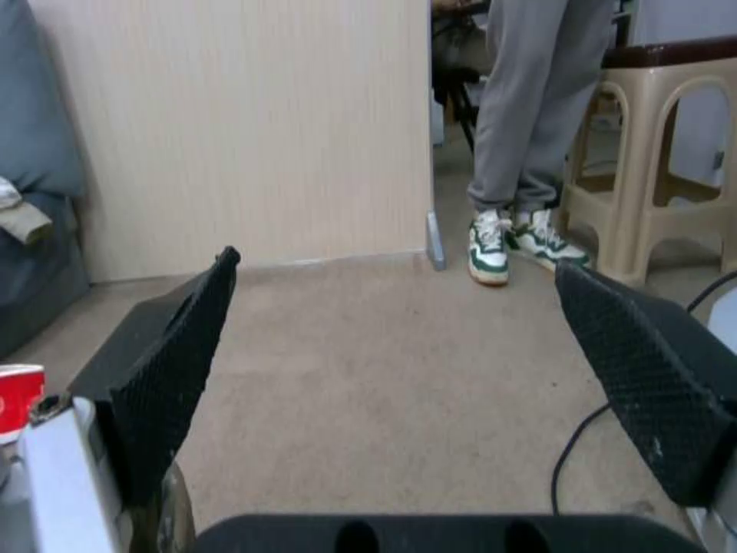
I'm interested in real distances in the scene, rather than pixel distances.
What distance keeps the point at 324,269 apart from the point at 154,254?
0.582 meters

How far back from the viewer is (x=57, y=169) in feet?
3.535

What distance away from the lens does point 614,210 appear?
0.990 metres

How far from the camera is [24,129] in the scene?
3.337 ft

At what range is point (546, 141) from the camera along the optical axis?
1009 millimetres

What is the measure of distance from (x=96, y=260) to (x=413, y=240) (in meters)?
1.077

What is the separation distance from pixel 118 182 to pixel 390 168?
0.869 metres

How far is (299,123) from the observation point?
3.740 ft

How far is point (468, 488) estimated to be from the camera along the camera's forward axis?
0.554m

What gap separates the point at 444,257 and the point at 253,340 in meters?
0.586

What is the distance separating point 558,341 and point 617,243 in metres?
0.348

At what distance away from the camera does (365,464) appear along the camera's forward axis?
611mm

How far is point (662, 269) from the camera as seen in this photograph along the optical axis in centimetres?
104.0

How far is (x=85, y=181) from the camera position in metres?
1.179

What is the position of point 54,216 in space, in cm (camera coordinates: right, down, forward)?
(-91.5, -12.9, 107.5)

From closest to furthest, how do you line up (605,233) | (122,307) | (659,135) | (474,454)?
(474,454), (659,135), (605,233), (122,307)

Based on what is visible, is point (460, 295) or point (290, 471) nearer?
point (290, 471)

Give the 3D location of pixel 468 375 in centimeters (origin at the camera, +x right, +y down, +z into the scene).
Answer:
(20.3, 15.1, 76.2)

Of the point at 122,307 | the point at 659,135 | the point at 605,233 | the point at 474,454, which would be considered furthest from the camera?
the point at 122,307

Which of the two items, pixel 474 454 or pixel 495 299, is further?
pixel 495 299

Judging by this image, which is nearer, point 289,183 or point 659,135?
point 659,135

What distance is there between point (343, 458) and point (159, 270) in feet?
3.182

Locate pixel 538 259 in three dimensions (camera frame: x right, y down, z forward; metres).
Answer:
(0.502, -0.036, 1.105)
